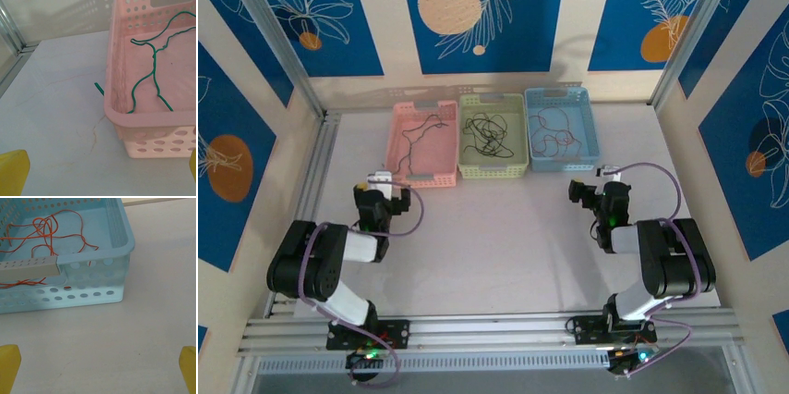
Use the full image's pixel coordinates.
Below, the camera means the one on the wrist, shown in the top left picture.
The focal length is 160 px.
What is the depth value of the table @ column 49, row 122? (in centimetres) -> Around 22.3 cm
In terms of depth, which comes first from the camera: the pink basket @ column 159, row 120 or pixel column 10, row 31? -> The pink basket @ column 159, row 120
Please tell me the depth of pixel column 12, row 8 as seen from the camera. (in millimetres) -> Around 421 mm
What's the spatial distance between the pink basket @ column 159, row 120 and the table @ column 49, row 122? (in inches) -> Around 6.6 in
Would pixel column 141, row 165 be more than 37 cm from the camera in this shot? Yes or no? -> No
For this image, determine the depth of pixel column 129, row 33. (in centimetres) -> Around 33.0 cm
